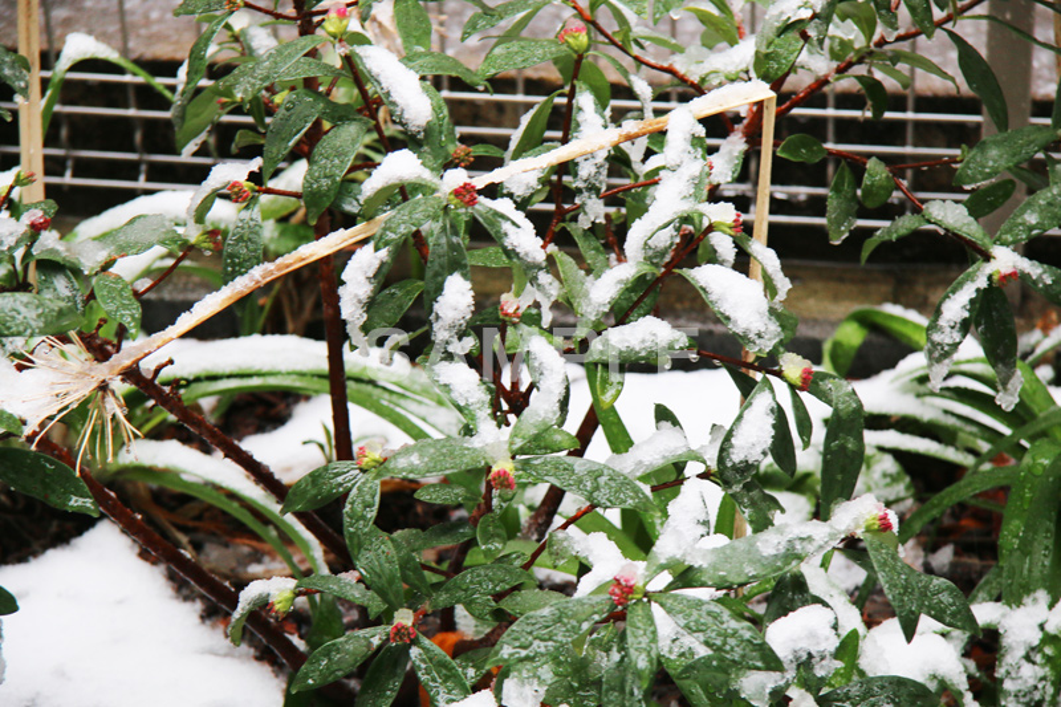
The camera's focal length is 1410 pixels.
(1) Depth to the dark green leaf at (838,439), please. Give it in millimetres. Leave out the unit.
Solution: 762
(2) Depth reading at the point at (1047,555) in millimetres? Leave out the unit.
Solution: 911
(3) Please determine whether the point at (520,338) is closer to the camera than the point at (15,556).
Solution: yes
